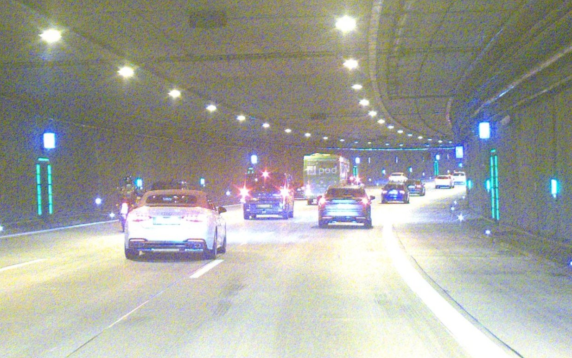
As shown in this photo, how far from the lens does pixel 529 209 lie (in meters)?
46.5

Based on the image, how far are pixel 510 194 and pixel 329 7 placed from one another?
23.6 m

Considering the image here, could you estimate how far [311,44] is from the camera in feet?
138

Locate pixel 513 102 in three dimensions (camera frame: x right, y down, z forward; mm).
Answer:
(7254, -2431, 50675)

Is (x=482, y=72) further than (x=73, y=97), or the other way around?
(x=73, y=97)

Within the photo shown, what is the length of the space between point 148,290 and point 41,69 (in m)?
26.9

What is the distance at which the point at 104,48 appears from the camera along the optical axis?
41.2 metres

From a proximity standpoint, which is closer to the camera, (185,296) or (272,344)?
(272,344)

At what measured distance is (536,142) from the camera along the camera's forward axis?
144ft

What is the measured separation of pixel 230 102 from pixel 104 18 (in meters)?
33.8

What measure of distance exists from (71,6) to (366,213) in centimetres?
2271

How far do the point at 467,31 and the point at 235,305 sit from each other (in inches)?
836

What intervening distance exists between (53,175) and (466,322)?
40587 millimetres

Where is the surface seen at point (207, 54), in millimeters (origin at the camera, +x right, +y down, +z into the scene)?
(-2143, -3357, 43318)

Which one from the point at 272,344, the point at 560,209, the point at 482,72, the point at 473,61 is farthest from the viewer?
the point at 482,72

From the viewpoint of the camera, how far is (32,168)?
176 feet

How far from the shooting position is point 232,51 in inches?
1705

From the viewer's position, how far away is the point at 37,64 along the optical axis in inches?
1806

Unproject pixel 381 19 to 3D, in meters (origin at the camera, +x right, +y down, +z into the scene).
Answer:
(2.12, -3.51, 35.25)

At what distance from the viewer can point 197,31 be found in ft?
123

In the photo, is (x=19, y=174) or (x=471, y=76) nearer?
(x=19, y=174)

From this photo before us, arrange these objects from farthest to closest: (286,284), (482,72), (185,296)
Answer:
(482,72)
(286,284)
(185,296)

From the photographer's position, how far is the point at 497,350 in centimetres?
1454
